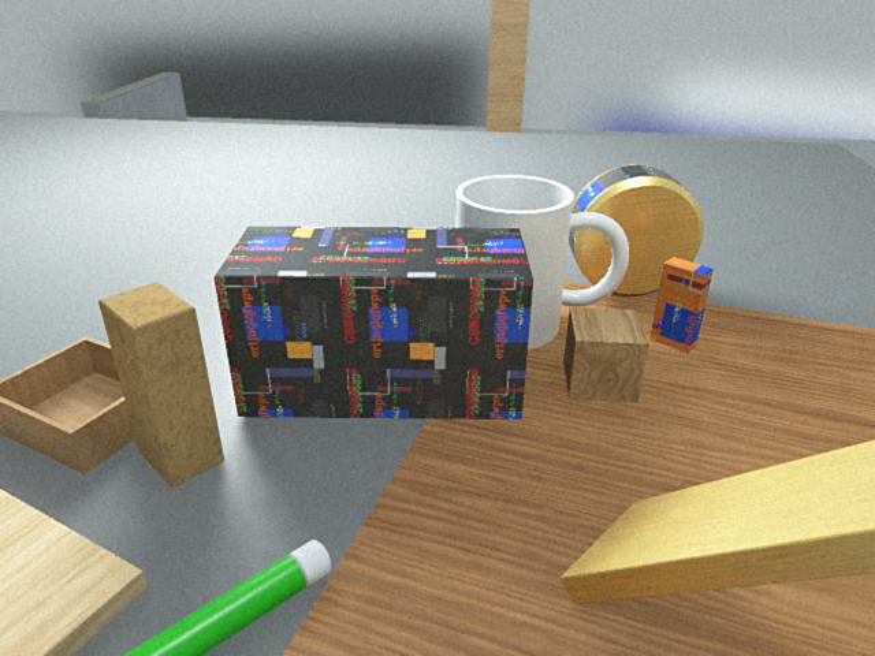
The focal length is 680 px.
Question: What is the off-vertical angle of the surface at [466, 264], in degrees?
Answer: 90

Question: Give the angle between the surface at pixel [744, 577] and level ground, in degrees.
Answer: 90

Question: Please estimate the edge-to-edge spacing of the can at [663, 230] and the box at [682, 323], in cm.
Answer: 4.6

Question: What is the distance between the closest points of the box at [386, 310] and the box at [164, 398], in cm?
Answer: 2.1

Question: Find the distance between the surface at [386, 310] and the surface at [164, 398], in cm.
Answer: 10.3

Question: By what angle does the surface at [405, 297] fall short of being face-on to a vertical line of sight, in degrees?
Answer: 90

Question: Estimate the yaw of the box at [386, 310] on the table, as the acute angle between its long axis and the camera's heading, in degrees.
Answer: 90

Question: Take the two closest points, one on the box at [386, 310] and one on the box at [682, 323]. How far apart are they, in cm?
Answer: 9.0

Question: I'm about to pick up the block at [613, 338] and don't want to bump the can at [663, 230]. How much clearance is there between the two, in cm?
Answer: 8.2

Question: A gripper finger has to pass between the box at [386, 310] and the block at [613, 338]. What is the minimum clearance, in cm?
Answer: 2.7

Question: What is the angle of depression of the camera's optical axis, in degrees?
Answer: 30

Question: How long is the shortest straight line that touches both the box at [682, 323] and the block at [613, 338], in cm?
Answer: 3.6

